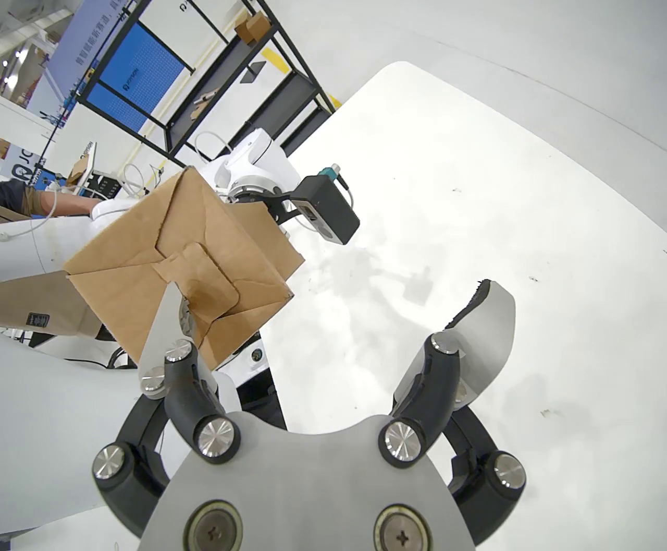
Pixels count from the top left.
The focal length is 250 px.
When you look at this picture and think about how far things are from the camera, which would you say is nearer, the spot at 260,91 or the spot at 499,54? the spot at 499,54
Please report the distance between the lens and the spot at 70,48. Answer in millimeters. ~2701 millimeters
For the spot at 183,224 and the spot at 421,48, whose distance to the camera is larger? the spot at 421,48
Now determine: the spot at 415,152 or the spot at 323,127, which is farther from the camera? the spot at 323,127
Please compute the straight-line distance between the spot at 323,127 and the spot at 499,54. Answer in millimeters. ~1250 millimeters
